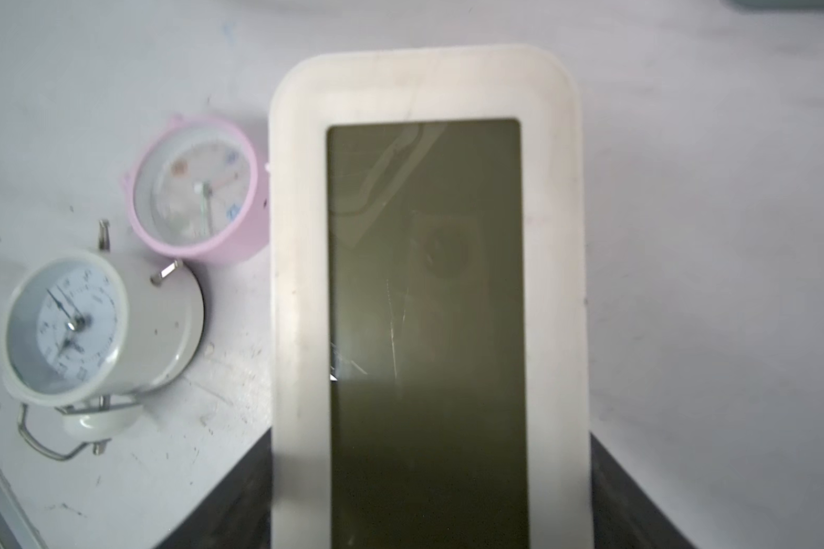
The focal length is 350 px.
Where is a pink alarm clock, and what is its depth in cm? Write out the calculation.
Location: (196, 184)
Edge pixels: (194, 118), (196, 260)
Size in the image = √((196 - 194)² + (260 - 118)²) = 142 px
Real size ≈ 8.4 cm
Distance from the camera = focal length × real size / size in the image = 350 × 8.4 / 142 = 20.7 cm
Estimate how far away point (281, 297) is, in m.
0.08
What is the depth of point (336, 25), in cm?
26.6
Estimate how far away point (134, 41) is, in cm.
27.0
